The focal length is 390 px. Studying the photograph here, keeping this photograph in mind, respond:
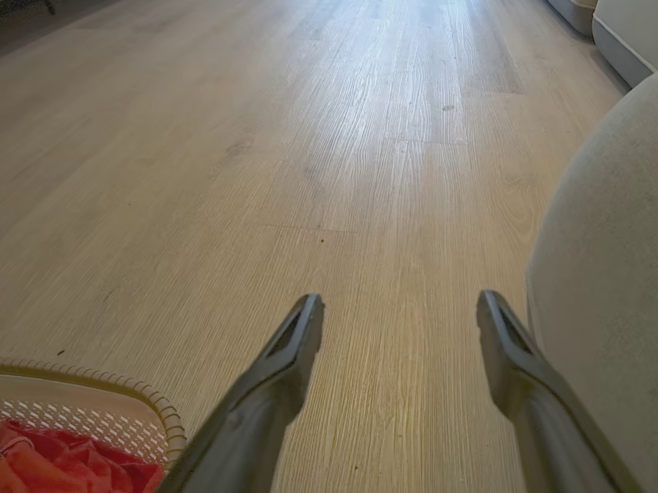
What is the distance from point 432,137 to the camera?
821 millimetres

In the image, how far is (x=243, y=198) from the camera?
709 mm

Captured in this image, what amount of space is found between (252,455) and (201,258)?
0.563 m

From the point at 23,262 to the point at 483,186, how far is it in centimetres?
74.4

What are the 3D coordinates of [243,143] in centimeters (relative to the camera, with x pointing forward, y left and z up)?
(84.1, 17.2, 21.4)

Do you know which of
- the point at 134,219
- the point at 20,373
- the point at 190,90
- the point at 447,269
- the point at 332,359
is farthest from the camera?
the point at 190,90

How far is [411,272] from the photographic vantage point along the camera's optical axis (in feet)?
1.819

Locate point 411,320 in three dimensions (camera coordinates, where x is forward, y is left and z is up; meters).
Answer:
(0.494, -0.108, -0.097)

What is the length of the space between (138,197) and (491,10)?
1612 mm

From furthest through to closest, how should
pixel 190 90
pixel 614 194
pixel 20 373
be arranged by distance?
pixel 190 90
pixel 20 373
pixel 614 194

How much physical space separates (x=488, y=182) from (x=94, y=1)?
1880 millimetres

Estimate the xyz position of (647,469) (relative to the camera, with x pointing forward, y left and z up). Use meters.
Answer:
(0.168, -0.157, -0.112)

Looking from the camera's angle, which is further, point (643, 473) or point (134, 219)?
point (134, 219)

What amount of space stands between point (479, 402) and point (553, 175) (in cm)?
50.5

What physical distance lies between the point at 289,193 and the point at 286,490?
467mm

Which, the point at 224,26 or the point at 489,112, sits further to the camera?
the point at 224,26

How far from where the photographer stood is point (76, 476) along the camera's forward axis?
12.80 inches

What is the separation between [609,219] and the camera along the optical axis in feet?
0.740

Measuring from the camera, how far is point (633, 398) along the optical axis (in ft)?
0.605

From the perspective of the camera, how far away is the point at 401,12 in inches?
60.92

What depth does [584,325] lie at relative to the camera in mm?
242

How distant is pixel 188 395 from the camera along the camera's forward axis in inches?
18.04

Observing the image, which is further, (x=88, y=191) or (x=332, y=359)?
(x=88, y=191)
